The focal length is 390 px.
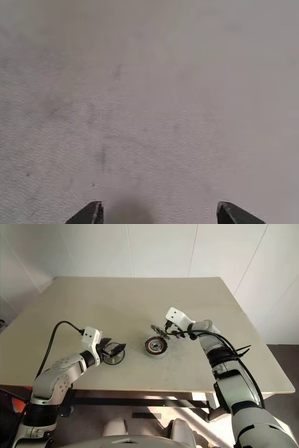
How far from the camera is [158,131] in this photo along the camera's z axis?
0.159 m

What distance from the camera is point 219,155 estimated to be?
166mm

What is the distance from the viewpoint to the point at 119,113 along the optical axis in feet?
0.509

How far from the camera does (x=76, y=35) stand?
0.159m

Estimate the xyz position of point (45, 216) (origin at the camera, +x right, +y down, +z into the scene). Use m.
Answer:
(-0.036, 0.036, 0.130)

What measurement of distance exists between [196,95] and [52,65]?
6.2 cm

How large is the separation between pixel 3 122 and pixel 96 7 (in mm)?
63

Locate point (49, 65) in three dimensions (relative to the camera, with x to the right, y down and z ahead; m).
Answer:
(-0.039, -0.018, 0.151)

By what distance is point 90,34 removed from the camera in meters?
0.162

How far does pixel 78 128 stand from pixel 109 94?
1.9 centimetres

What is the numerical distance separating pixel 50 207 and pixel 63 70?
5.3 cm

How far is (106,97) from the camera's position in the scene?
15.6cm

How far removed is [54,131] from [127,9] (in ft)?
0.207

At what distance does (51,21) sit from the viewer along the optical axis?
0.515 feet

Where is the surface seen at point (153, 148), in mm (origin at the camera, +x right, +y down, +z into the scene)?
(1, 15, 155)

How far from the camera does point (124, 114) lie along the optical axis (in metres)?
0.156

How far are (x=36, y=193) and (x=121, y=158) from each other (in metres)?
0.035

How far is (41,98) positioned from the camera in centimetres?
14.6
